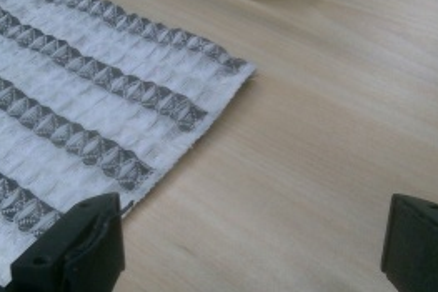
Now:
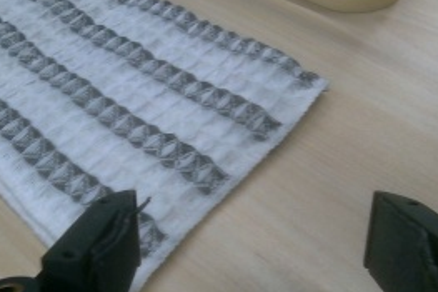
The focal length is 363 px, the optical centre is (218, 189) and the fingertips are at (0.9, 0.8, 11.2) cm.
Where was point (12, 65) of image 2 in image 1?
out of view
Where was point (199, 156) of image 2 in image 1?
[122, 151]
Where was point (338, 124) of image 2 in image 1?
[269, 109]
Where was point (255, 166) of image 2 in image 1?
[181, 157]
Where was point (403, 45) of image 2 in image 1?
[335, 27]
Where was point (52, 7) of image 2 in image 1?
out of view
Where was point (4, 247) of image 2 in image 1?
out of view
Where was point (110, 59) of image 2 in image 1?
[35, 59]
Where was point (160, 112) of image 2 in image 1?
[84, 109]
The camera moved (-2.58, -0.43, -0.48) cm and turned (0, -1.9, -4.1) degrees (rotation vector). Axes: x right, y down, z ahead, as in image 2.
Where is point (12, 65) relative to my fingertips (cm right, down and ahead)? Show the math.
Same point in image 1: out of view, so can't triangulate
Estimated depth ~ 20.0 cm
Right of the camera ~ -11.5 cm
Down from the camera ~ -6.9 cm
From the fingertips = (right, down, depth) - fingertips = (-11.5, -6.9, 20.0) - (0.9, 0.8, 11.2) = (-12.4, -7.7, 8.8) cm
Would the fingertips close on that exact spot? no
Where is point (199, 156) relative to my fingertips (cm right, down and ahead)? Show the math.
Same point in image 1: (122, 151)
Lens distortion: small
Without the rotation = (122, 151) rotated by (0, 1.9, 4.1) degrees = (138, 145)
Shift in x = 138 - 199 = -61 px
Pixels from centre = 138 - 218 = -80 px
Depth = (focal length * move right - pixels from centre * move ahead) / shift = (363 * (-2.58) - (-80) * (-0.48)) / (-61) = (-936.54 - 38.4) / (-61) = -974.94 / (-61) = 16.0 cm
Right of the camera = (x - centre x) * depth / focal length = (199 - 218) * 16.0 / 363 = -0.8 cm
Down from the camera = (y - centre y) * depth / focal length = (156 - 189) * 16.0 / 363 = -1.5 cm
From the fingertips = (right, down, depth) - fingertips = (-0.8, -1.5, 16.0) - (0.9, 0.8, 11.2) = (-1.7, -2.3, 4.8) cm
Would the fingertips close on that exact spot? no
